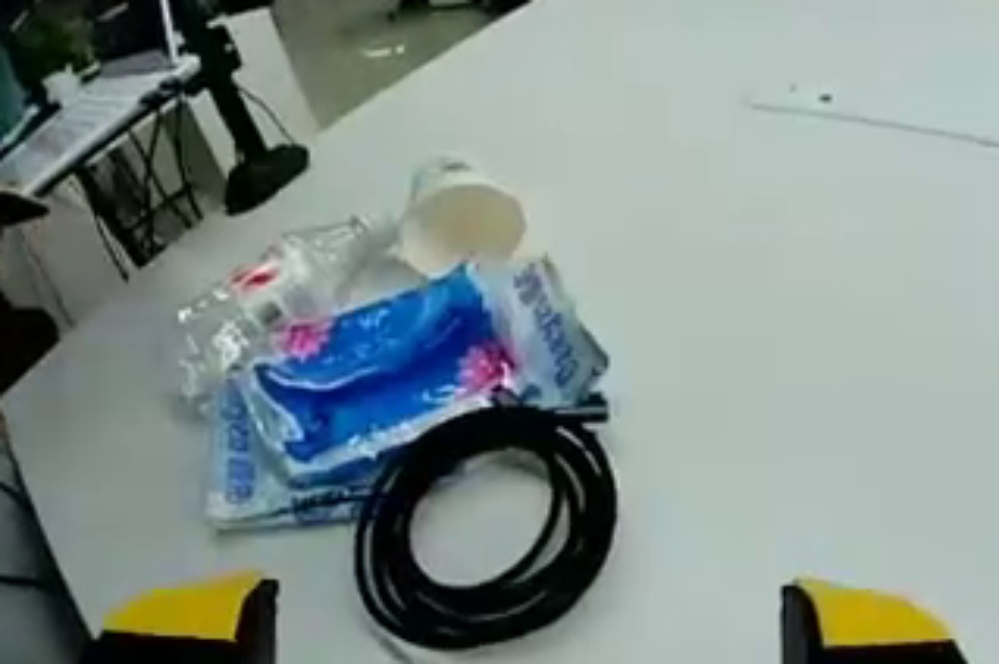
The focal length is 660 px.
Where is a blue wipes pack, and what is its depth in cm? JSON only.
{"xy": [349, 386], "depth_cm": 32.1}
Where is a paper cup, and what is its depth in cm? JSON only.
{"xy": [461, 220], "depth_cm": 40.2}
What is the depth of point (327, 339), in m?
0.365
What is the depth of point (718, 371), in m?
0.302
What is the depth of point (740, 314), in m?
0.327
